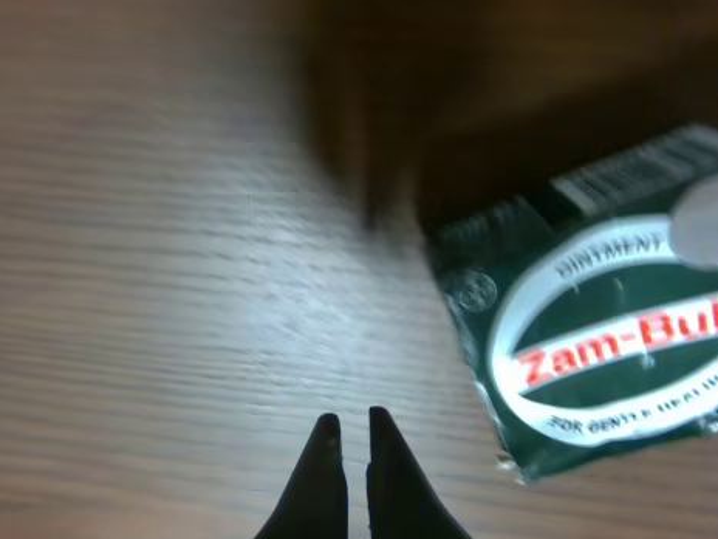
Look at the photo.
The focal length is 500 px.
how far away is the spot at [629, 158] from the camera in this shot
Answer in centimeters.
11.0
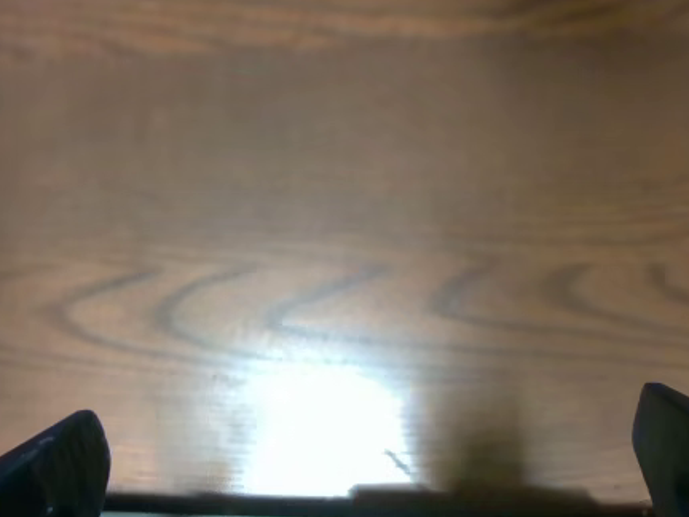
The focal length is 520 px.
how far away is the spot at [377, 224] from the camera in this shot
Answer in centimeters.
42.4
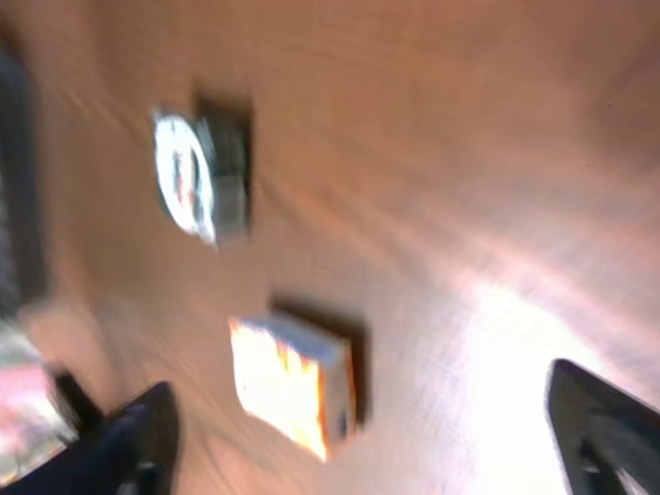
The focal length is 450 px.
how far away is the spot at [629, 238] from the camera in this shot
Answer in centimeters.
13.2
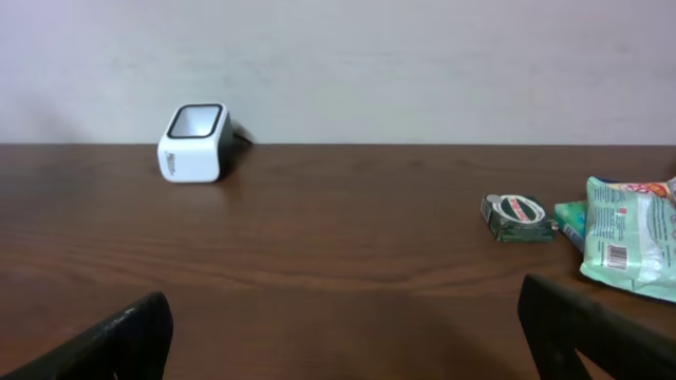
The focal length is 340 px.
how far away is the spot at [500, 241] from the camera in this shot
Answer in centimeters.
37.7
